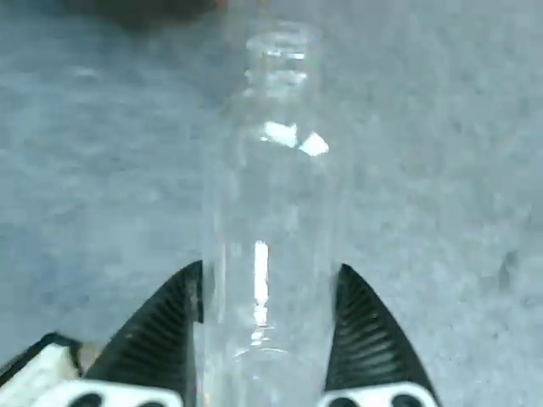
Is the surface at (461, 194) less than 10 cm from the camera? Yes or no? No
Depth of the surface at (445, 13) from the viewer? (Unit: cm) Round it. 18
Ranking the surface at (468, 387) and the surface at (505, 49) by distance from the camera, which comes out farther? surface at (468, 387)
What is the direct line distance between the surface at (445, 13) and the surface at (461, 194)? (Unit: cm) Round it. 9
